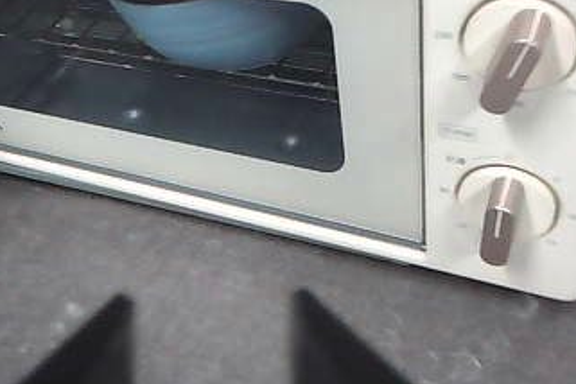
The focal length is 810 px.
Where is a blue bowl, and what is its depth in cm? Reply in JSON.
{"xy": [216, 33], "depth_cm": 33.9}
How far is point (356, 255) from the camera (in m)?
0.402
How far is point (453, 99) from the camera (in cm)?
29.0
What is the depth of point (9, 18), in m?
0.478
